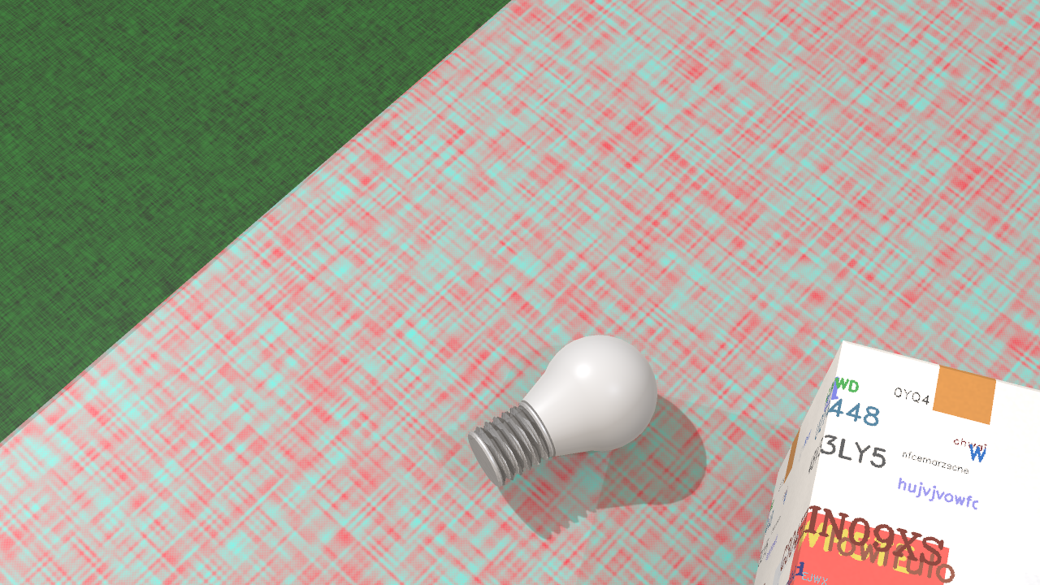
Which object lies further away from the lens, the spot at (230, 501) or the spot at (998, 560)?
spot at (230, 501)

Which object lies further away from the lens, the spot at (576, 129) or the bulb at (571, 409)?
spot at (576, 129)

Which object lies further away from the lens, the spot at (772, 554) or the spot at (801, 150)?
spot at (801, 150)

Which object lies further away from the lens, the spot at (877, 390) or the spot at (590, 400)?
spot at (590, 400)

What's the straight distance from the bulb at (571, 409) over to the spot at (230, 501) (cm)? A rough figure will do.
8

